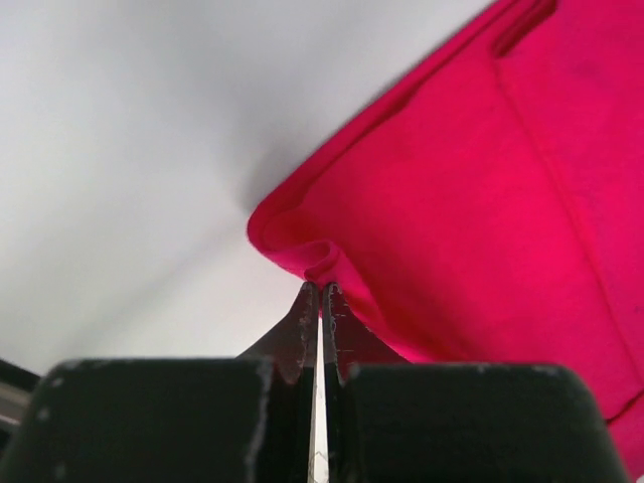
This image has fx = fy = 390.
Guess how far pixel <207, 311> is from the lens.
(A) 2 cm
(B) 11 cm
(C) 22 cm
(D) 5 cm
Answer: C
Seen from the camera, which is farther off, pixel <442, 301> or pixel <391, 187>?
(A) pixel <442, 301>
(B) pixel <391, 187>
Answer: A
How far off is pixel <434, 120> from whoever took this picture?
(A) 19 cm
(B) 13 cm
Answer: A
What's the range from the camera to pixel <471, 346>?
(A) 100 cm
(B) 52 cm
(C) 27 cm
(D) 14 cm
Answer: C
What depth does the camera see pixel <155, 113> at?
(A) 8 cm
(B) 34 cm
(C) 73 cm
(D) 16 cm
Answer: D
